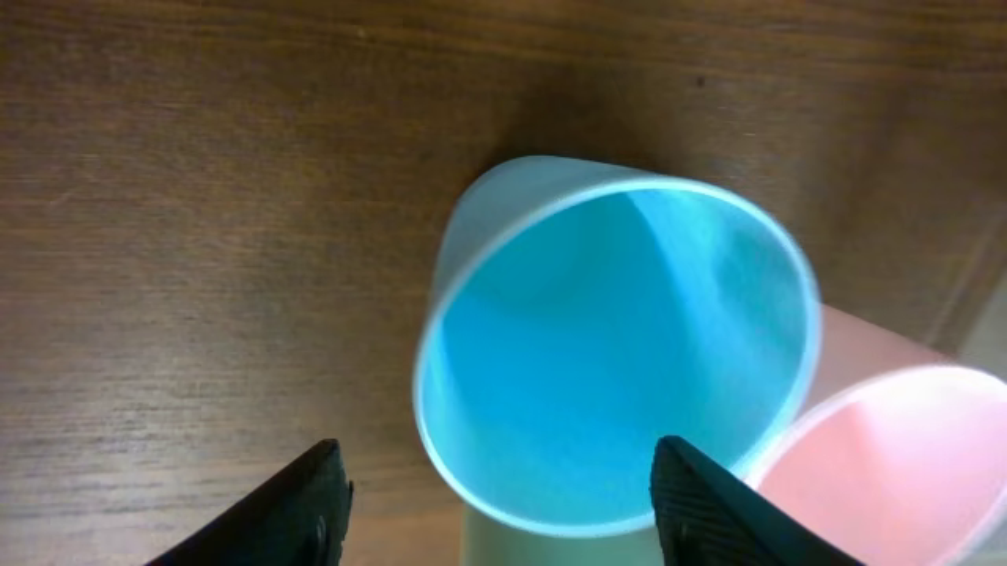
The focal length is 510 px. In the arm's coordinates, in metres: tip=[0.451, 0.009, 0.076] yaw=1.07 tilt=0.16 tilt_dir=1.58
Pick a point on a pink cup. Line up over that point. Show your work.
Pink cup: pixel (897, 458)
Spot straight below the gripper: (470, 300)
Gap right in the image ≈ 0.118 m
Gap up in the image ≈ -0.032 m
Image right, in the arm's axes = (cos(yaw), sin(yaw)) = (cos(1.07), sin(1.07)) = (0.480, 0.877)
Image up, in the arm's axes = (-sin(yaw), cos(yaw)) = (-0.877, 0.480)
Move = gap right · image right + gap up · image up = 0.118 · (0.480, 0.877) + (-0.032) · (-0.877, 0.480) = (0.085, 0.088) m
Target = tip + move = (0.451, 0.009) + (0.085, 0.088) = (0.536, 0.097) m
Distance to move = √(0.085² + 0.088²) = 0.122 m
Already lined up (within 0.02 m)? 0.122 ≥ 0.02, so no
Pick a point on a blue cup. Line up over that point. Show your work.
Blue cup: pixel (614, 362)
Spot straight below the gripper: (470, 300)
Gap right in the image ≈ 0.041 m
Gap up in the image ≈ -0.010 m
Image right, in the arm's axes = (cos(yaw), sin(yaw)) = (cos(1.07), sin(1.07)) = (0.480, 0.877)
Image up, in the arm's axes = (-sin(yaw), cos(yaw)) = (-0.877, 0.480)
Move = gap right · image right + gap up · image up = 0.041 · (0.480, 0.877) + (-0.010) · (-0.877, 0.480) = (0.028, 0.031) m
Target = tip + move = (0.451, 0.009) + (0.028, 0.031) = (0.479, 0.040) m
Distance to move = √(0.028² + 0.031²) = 0.042 m
Already lined up (within 0.02 m)? 0.042 ≥ 0.02, so no
